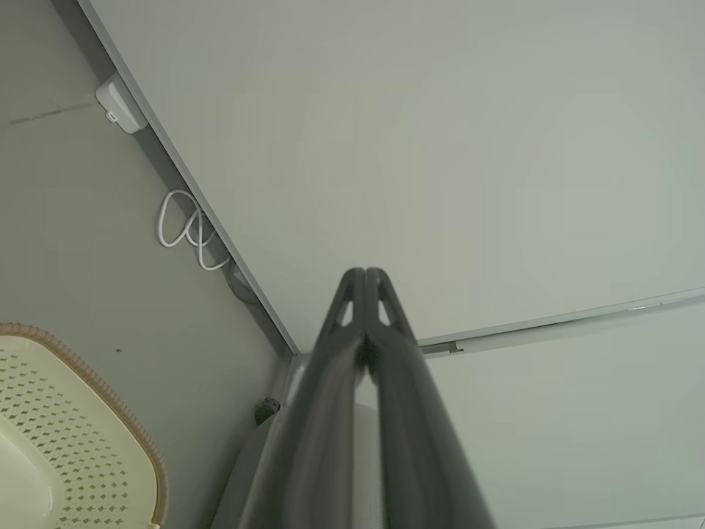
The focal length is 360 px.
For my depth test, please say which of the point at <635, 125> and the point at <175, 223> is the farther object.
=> the point at <175, 223>
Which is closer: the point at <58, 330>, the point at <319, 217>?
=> the point at <58, 330>
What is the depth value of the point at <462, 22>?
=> 52.2 cm
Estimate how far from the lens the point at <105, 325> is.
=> 57.4 cm
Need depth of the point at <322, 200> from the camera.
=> 72.3 cm
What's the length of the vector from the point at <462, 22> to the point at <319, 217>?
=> 42.6 cm
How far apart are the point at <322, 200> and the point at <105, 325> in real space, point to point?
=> 42.4 cm
